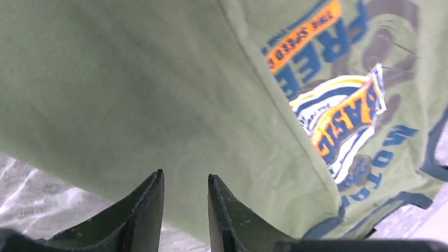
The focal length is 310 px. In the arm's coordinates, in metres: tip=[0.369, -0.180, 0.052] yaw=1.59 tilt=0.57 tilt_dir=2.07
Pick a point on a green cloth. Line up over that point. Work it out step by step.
Green cloth: pixel (106, 56)
Going straight down, the gripper lands at: (154, 139)
Offset right in the image ≈ -0.020 m
Offset up in the image ≈ 0.052 m
Image right, in the arm's axes = (cos(yaw), sin(yaw)) = (cos(1.59), sin(1.59)) = (-0.019, 1.000)
Image up, in the arm's axes = (-sin(yaw), cos(yaw)) = (-1.000, -0.019)
Move = offset right * image right + offset up * image up = -0.020 * (-0.019, 1.000) + 0.052 * (-1.000, -0.019) = (-0.052, -0.021) m
Goal = tip + move = (0.369, -0.180) + (-0.052, -0.021) = (0.317, -0.201) m
Distance to move = sqrt((-0.052)^2 + (-0.021)^2) = 0.056 m
Lined up already (within 0.02 m)? 0.056 >= 0.02, so no
